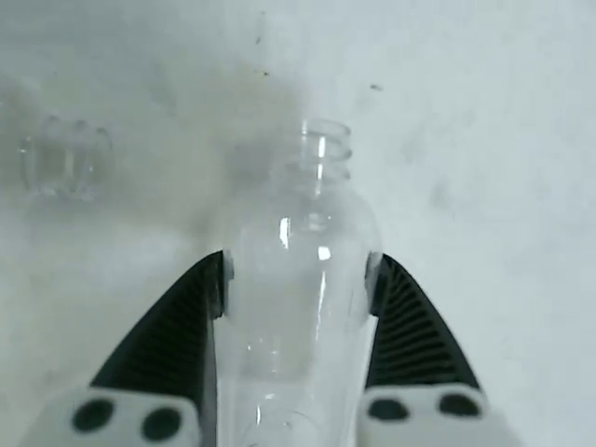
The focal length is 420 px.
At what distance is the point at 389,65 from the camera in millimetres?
116

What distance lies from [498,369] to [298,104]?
0.407 ft

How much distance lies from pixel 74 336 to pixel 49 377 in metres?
0.022

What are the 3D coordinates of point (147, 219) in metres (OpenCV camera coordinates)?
(-0.049, -0.001, 0.130)

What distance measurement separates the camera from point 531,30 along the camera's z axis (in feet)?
0.376

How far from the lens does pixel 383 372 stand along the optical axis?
9.1cm

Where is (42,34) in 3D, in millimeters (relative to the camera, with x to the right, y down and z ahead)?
(-69, -49, 108)

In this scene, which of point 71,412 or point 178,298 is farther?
point 178,298

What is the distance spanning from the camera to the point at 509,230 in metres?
0.138

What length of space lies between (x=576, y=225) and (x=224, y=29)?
4.92 inches

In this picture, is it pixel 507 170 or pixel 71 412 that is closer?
pixel 71 412

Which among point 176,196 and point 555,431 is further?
point 555,431

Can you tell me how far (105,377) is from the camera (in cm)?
8.1

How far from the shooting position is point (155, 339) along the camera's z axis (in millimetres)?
94

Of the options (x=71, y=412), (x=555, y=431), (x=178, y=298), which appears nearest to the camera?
(x=71, y=412)

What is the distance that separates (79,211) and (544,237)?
0.148 meters

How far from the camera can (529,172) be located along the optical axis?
0.428 ft

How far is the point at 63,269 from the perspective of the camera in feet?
0.444

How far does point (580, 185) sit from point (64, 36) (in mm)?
155

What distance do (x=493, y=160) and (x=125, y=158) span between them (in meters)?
0.110

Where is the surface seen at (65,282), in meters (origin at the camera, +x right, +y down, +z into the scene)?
(-0.079, 0.019, 0.137)

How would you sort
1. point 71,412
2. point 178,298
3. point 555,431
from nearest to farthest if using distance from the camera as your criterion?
point 71,412, point 178,298, point 555,431

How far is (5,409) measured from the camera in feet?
0.514
